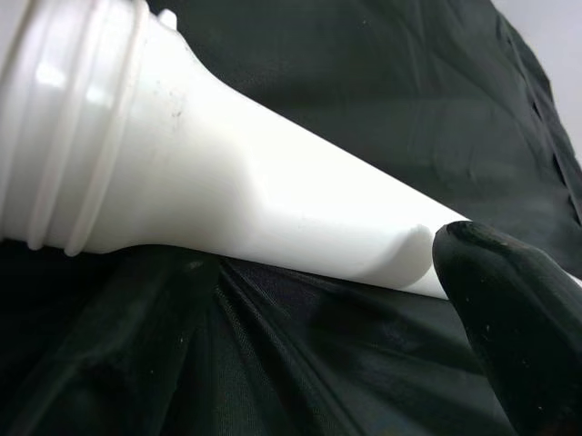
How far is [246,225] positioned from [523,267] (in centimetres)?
5.3

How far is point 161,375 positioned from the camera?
6.4 centimetres

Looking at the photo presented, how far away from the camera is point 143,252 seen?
7.0 centimetres

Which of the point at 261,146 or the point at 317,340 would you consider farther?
the point at 317,340

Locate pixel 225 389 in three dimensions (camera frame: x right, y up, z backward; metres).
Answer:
(-0.017, -0.043, -0.092)

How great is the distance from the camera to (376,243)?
10.0 cm

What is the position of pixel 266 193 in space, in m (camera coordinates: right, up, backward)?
(-0.006, 0.005, -0.076)

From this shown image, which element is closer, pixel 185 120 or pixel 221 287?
pixel 185 120

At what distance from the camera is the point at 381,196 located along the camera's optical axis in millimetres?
98

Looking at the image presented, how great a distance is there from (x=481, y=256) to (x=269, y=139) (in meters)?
0.049

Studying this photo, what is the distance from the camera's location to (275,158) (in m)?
0.076

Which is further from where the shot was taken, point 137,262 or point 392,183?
point 392,183

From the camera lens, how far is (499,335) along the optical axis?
69 mm

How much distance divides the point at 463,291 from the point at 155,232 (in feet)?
0.213

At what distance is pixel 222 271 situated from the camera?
0.101 metres

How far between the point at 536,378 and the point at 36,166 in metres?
0.085

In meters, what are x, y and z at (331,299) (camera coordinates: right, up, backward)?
(0.012, -0.026, -0.118)

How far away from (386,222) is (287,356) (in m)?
0.045

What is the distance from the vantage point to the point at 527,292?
64mm

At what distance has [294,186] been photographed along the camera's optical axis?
79 millimetres
